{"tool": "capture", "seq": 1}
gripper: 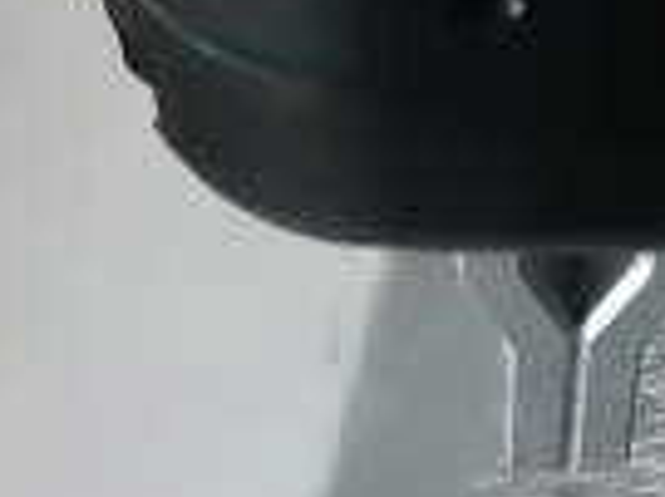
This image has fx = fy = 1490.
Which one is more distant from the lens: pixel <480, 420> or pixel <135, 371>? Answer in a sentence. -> Pixel <135, 371> sits farther back.
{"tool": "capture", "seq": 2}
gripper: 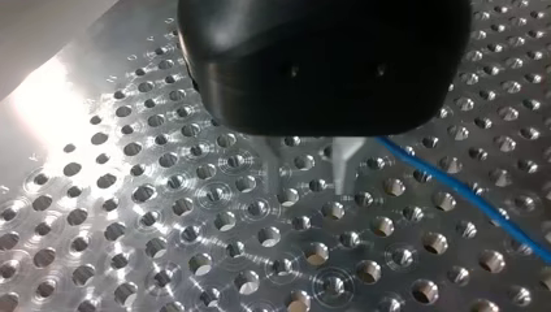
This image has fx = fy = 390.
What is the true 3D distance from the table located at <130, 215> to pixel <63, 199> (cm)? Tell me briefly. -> approx 3.4 centimeters
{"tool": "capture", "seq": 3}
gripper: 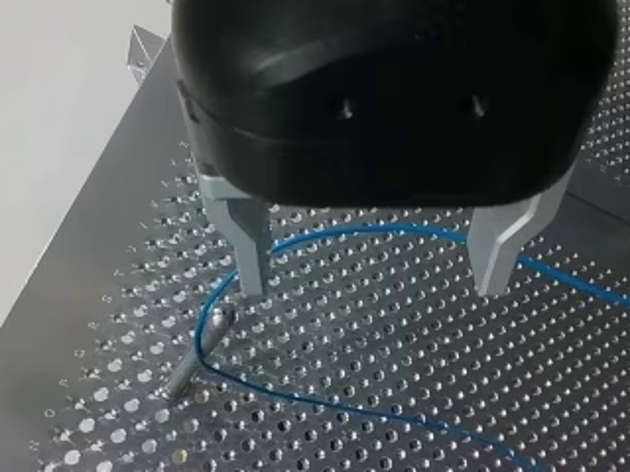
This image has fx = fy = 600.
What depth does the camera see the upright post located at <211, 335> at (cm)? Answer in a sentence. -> That's 27.5 centimeters.
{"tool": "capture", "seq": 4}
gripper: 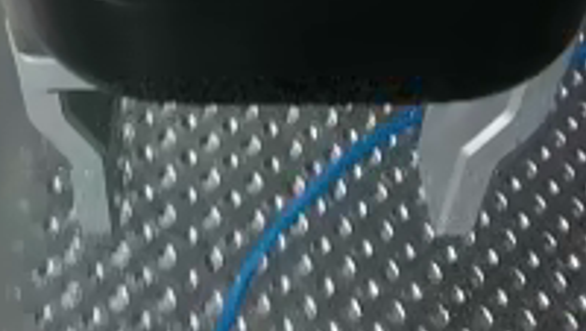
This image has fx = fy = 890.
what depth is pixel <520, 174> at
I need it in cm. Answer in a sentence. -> Pixel <520, 174> sits about 45.0 centimeters away.
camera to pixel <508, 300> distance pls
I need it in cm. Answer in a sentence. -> The camera is 40.9 centimeters from pixel <508, 300>.
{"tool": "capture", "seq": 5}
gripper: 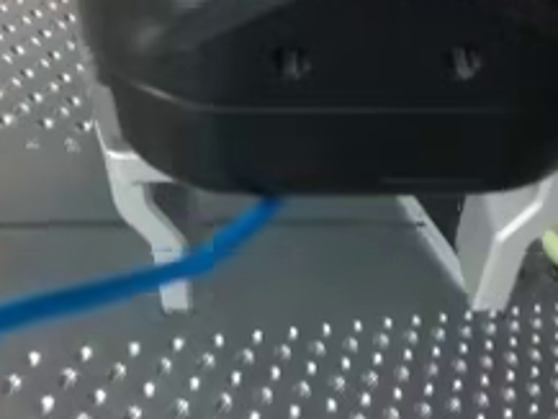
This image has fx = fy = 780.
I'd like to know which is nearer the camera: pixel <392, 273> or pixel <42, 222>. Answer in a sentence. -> It's pixel <42, 222>.
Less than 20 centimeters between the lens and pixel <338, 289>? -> nope
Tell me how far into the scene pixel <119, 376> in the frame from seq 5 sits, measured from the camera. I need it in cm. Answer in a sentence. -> I'd say 29.8 centimeters.
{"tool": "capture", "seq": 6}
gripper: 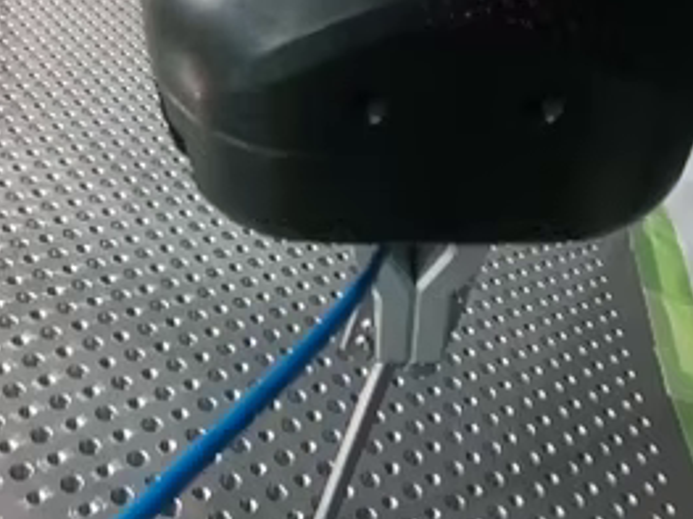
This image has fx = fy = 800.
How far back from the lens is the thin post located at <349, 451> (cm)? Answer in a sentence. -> The depth is 28.5 centimeters.
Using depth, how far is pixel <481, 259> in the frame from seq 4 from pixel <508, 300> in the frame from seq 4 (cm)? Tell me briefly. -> approx 2.2 centimeters
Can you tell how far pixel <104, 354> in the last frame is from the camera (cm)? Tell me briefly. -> 37.5 centimeters.
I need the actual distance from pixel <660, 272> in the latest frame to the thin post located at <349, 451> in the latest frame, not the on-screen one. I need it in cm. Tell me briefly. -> About 38.1 centimeters apart.
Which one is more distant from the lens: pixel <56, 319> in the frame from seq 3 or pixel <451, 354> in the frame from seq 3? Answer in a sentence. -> Pixel <451, 354> in the frame from seq 3 lies farther out.
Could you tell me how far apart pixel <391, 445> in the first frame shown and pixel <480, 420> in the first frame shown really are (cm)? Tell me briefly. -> 2.6 centimeters or so.
